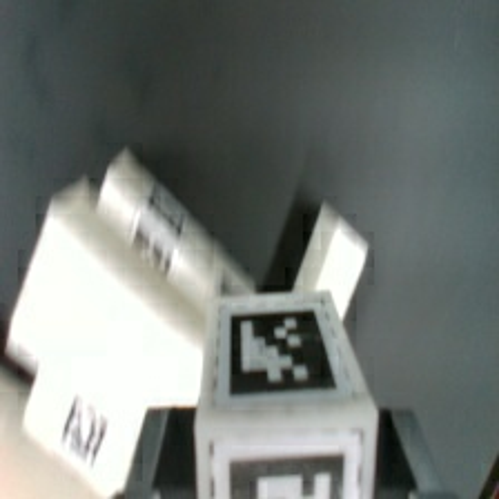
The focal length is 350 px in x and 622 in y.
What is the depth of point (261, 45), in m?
0.206
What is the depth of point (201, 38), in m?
0.202
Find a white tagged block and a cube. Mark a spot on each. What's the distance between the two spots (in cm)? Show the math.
White tagged block: pixel (333, 261), depth ≈ 19.9 cm
Cube: pixel (210, 266), depth ≈ 21.1 cm
Offset in the image plane ≈ 7.1 cm
Depth offset = 21.1 − 19.9 = 1.2 cm
Distance = √(offset in the image plane² + depth offset²) = √(7.1² + 1.2²) = 7.2 cm
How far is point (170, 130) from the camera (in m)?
0.207
